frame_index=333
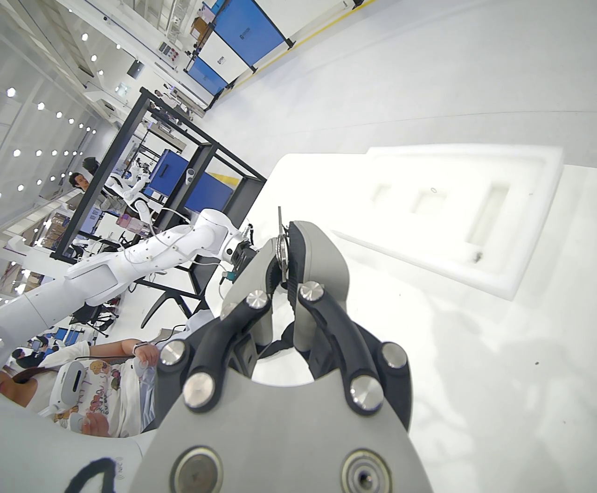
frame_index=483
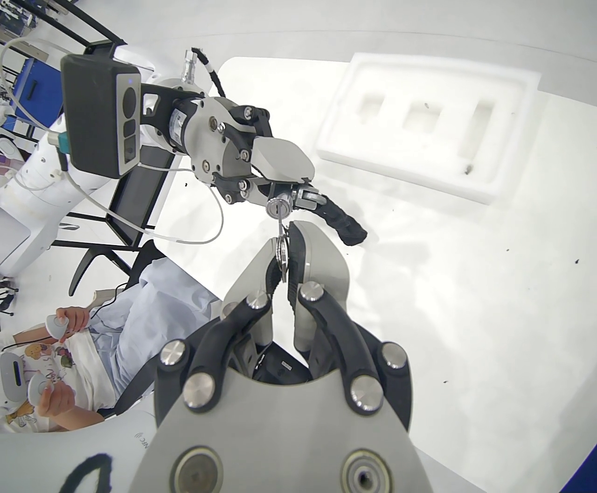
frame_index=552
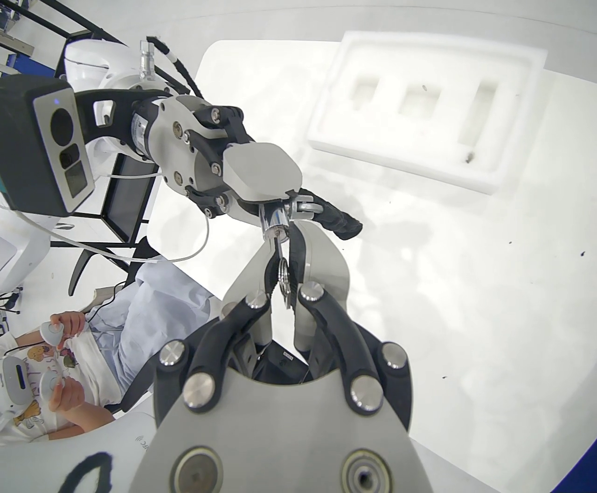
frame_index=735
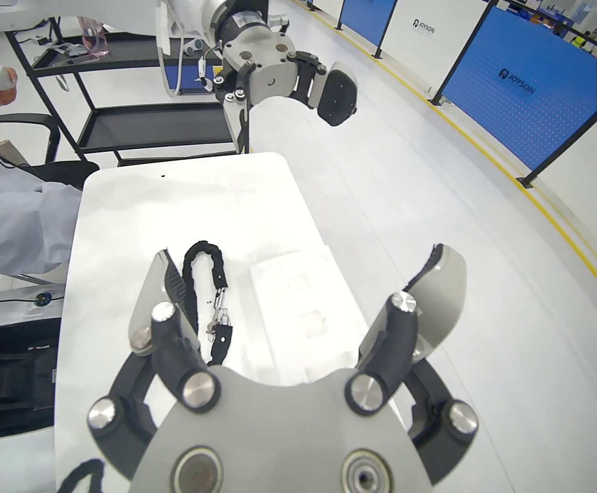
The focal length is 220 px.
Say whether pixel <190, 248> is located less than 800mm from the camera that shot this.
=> Yep.
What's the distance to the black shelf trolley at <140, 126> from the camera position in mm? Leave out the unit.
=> 1031
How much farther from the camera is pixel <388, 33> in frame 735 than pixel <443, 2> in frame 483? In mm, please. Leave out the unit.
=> 1731
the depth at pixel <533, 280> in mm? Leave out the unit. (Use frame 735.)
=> 1383
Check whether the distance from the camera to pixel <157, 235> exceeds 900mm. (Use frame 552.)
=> Nope.
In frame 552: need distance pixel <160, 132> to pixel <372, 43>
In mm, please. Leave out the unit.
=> 388
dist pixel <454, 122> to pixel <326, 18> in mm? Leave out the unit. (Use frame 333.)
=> 2666
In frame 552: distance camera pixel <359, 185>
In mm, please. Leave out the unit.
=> 403
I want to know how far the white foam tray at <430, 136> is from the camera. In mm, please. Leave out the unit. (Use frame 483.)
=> 357
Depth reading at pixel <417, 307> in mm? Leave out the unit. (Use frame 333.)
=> 338
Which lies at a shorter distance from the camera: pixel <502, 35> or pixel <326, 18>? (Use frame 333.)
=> pixel <502, 35>
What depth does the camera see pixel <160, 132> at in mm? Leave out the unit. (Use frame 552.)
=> 173
